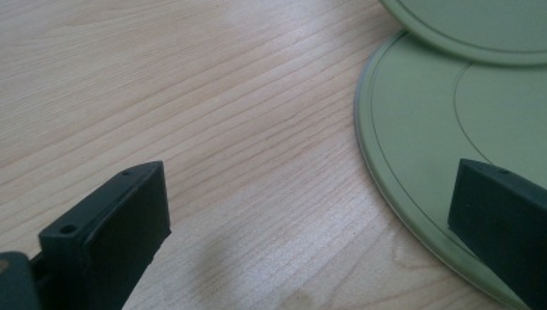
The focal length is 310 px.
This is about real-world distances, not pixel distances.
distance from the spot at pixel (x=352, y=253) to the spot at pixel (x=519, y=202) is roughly 6.0 cm
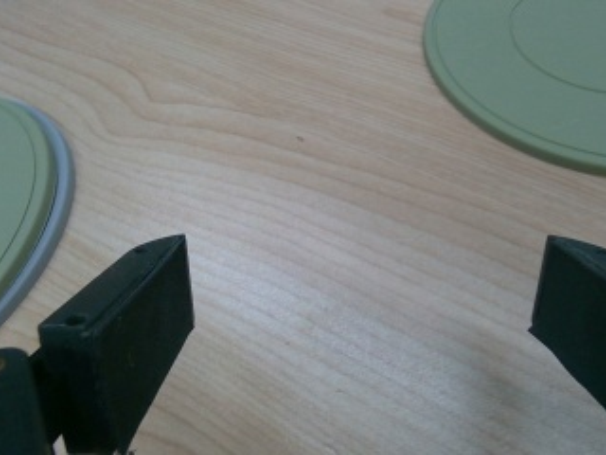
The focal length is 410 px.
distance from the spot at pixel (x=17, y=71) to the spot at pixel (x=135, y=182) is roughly 12.2 cm
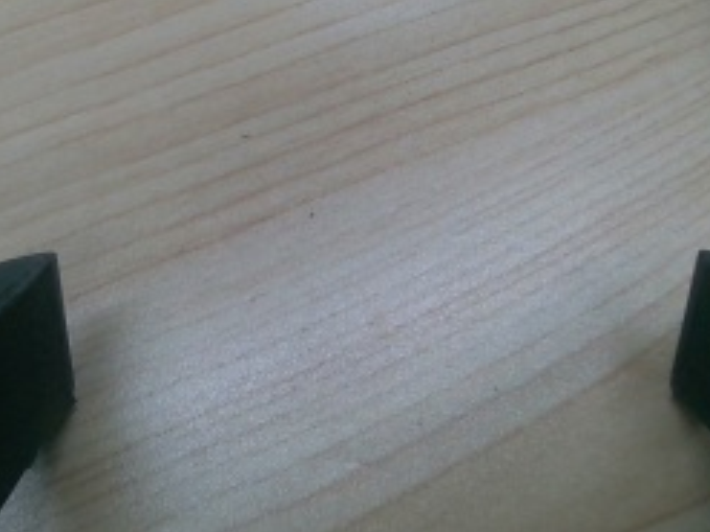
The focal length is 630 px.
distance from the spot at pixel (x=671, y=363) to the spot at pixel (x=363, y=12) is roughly 9.0 cm
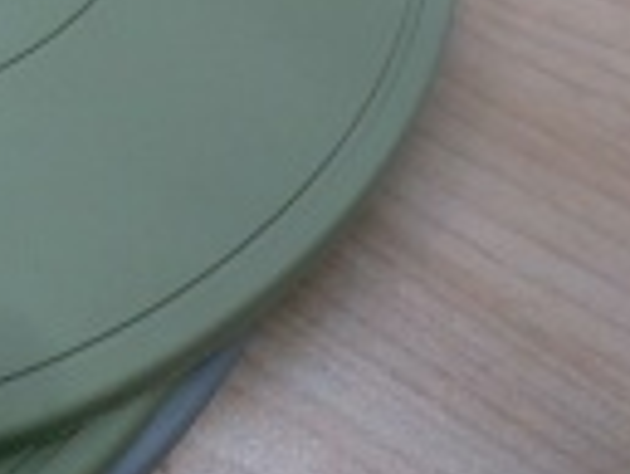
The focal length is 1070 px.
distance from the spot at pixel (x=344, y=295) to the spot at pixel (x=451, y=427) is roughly 2.0 cm
